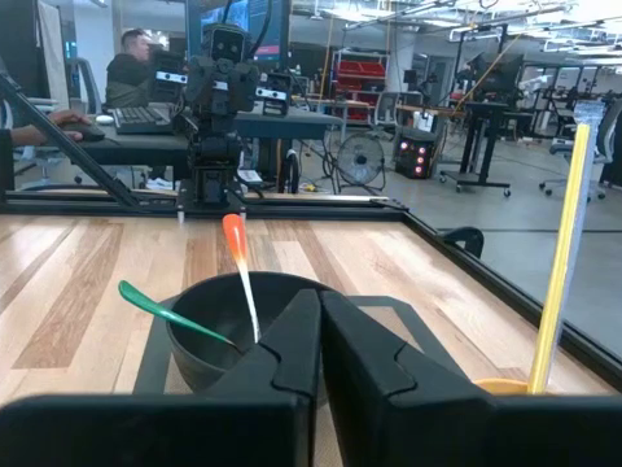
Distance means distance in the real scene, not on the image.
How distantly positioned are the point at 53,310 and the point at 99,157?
66.5cm

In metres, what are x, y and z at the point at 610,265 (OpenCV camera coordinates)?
(2.381, 0.254, 3.537)

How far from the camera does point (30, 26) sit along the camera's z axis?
128.96 inches

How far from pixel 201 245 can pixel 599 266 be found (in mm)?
3793

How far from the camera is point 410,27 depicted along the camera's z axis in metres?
5.440

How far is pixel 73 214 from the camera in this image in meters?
0.692

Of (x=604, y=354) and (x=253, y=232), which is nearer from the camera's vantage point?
(x=604, y=354)

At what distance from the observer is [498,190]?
5.601 metres

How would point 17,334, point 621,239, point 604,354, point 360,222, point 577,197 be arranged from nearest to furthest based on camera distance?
point 577,197 → point 17,334 → point 604,354 → point 360,222 → point 621,239

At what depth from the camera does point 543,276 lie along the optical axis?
3224mm

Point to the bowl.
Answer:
[204, 362]

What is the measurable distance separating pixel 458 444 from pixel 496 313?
21.24 inches

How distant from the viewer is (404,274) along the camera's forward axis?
61.4 centimetres

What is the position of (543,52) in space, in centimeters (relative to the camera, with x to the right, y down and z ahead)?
(296.4, -231.6, 564.1)

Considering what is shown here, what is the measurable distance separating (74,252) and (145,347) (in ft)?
0.836

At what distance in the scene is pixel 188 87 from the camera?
555mm

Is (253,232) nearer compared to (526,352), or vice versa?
(526,352)

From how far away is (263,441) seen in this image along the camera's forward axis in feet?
0.120
